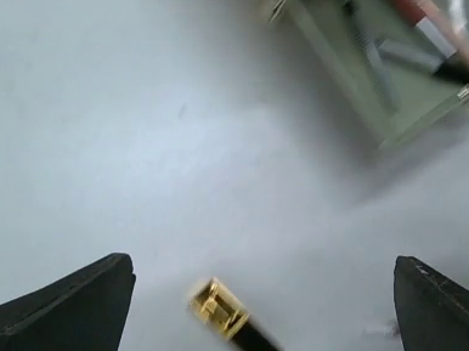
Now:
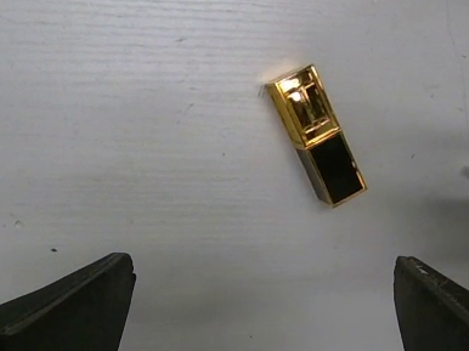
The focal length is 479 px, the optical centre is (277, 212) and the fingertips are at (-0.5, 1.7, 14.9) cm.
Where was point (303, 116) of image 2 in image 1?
[218, 315]
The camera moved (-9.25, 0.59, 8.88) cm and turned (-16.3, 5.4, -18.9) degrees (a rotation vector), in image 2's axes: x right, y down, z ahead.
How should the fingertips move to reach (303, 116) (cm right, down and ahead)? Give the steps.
Match in image 1: (218, 315)
Lens distortion: small
With the camera's turn undone = (218, 315) rotated by (16.3, -5.4, 18.9) degrees = (165, 148)
Parallax in x = 165 - 303 = -138 px
Pixels from centre = 165 - 277 = -112 px
Depth = (focal length × move right - pixels from centre × move ahead) / parallax = (479 × (-9.25) - (-112) × 8.88) / (-138) = (-4430.75 - (-994.56)) / (-138) = -3436.19 / (-138) = 24.9 cm
Right of the camera = (x - centre x) × depth / focal length = (303 - 277) × 24.9 / 479 = 1.4 cm
Down from the camera = (y - centre y) × depth / focal length = (116 - 212) × 24.9 / 479 = -5.0 cm
From the fingertips = (right, down, depth) - fingertips = (1.4, -5.0, 24.9) - (-0.5, 1.7, 14.9) = (1.9, -6.7, 10.0) cm
Between the fingers? no
